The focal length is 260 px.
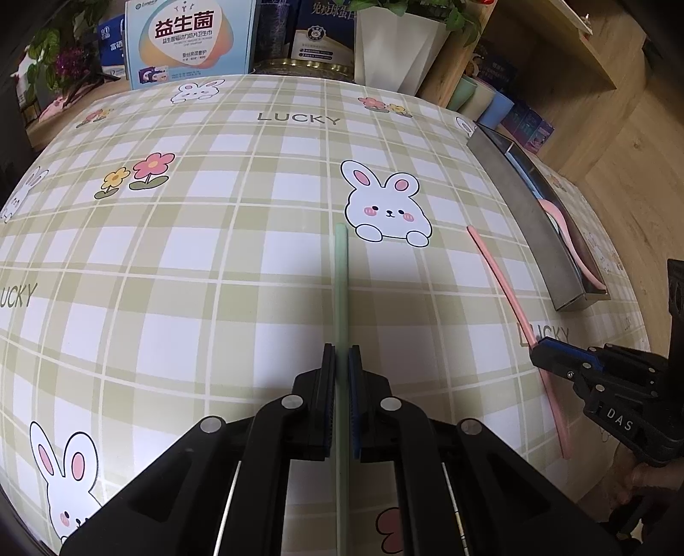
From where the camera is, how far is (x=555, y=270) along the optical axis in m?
0.19

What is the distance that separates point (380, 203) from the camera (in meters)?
0.20

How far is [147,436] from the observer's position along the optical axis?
0.09 m

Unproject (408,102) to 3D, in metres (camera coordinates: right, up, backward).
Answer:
(0.113, 0.297, -0.345)

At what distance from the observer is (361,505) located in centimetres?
9.6

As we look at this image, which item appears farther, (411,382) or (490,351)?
(490,351)

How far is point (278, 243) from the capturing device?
6.26 inches

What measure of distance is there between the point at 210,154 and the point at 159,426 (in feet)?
0.69

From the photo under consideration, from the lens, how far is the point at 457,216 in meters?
0.22

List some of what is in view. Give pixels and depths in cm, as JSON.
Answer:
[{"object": "table", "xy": [213, 265], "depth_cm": 14.1}]

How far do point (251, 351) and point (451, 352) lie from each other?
115 millimetres

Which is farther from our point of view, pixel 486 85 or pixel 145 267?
pixel 486 85

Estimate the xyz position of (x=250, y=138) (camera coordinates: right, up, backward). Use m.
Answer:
(-0.084, 0.137, -0.211)

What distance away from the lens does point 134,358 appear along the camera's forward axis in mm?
104

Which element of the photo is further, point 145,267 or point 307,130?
point 307,130

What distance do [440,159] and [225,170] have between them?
23.0cm

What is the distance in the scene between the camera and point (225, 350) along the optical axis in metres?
0.12

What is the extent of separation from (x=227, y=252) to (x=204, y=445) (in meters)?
0.12
